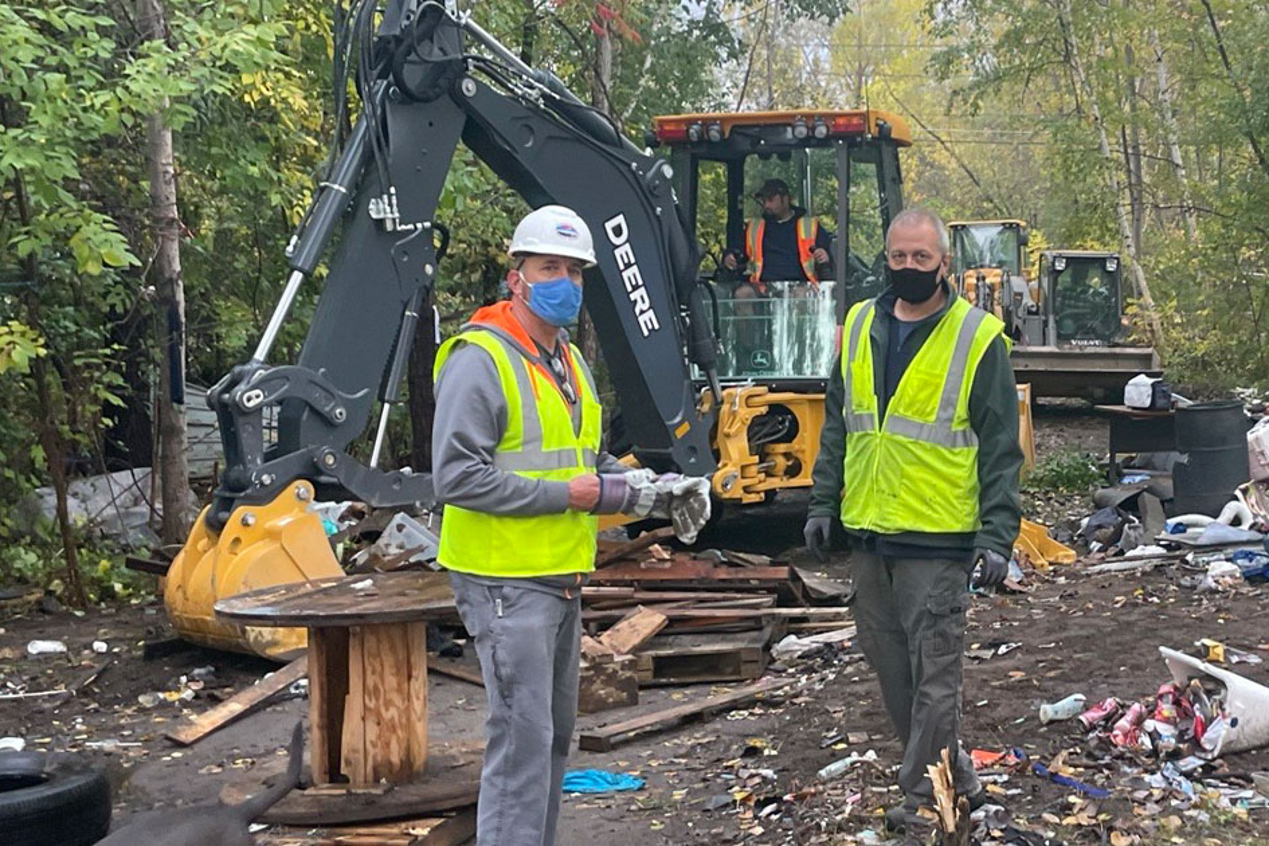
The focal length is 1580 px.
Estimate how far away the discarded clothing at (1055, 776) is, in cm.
552.0
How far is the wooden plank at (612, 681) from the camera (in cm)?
800.8
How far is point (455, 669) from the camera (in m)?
8.703
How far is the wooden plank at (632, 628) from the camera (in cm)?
860.9
